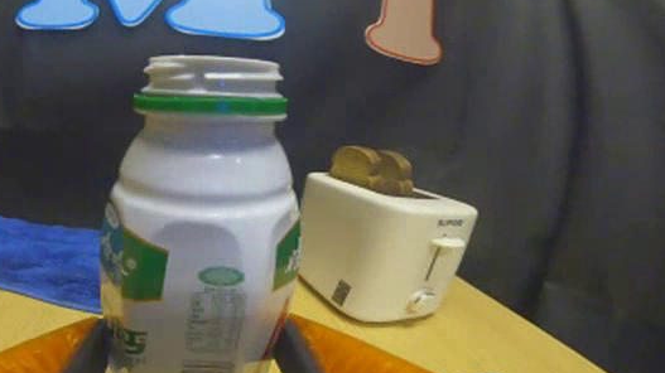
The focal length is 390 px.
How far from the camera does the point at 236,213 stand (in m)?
0.094

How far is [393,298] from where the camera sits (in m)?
0.358

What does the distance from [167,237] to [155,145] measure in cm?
2.8

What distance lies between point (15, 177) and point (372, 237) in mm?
461

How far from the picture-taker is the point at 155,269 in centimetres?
9.0

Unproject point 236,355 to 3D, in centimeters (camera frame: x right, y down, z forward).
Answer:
(-2.6, 6.1, 10.7)

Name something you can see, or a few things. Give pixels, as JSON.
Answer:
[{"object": "upright water bottle", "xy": [200, 256]}]

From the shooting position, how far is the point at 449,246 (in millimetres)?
357

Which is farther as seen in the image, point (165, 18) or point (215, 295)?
point (165, 18)

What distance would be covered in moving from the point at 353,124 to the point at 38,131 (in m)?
0.442

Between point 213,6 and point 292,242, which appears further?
point 213,6

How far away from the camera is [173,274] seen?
0.297ft

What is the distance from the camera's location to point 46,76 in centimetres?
36.4

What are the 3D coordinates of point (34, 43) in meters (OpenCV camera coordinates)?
(-0.353, -0.223, 0.343)

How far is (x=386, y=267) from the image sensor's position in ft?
1.156

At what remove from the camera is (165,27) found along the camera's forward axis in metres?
0.412

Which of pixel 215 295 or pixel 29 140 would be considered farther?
pixel 29 140

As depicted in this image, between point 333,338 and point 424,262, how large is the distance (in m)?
0.251
